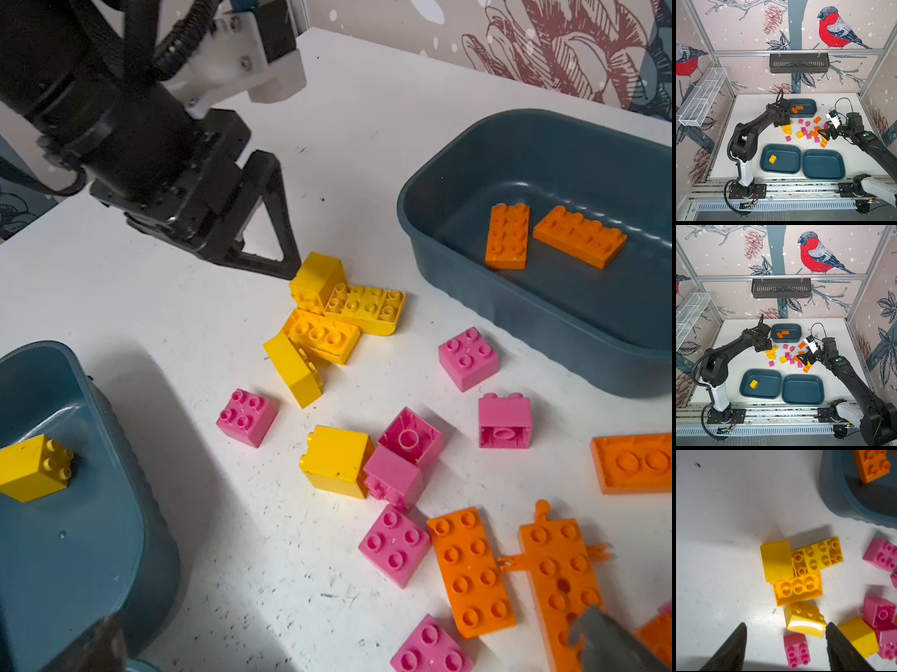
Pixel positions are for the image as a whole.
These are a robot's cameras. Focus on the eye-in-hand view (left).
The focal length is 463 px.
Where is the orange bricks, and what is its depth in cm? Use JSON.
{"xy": [475, 575], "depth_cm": 26.4}
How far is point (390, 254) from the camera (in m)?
0.429
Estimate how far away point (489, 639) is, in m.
0.255
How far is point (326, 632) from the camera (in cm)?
27.5
